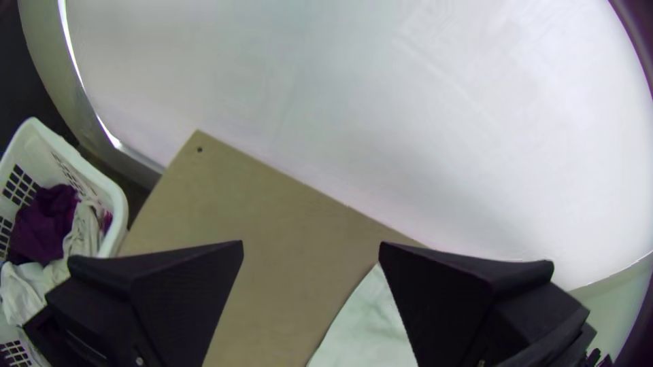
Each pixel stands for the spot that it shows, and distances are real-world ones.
> What's the straight distance from the point at [221, 54] over to the point at [329, 203]? Reply in plain English.
roughly 0.241 m
> What's the straight distance from the point at [214, 28] over to the point at [329, 271]? Reply in plain English.
roughly 0.323 m
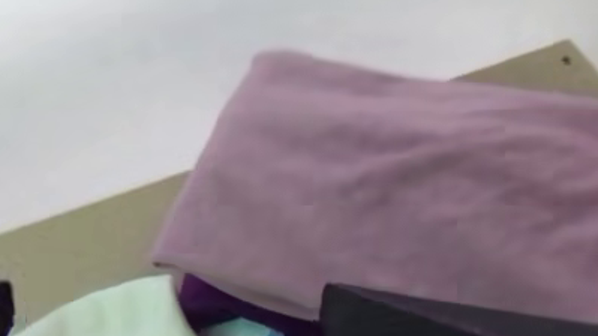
> What's the straight distance from the point at [484, 152] over to the folded garments at [469, 180]? Reply in plain English.
roughly 0.015 m
> What's the straight distance from the point at [237, 171] over to the point at [252, 66]? Reply in plain English.
roughly 0.073 m
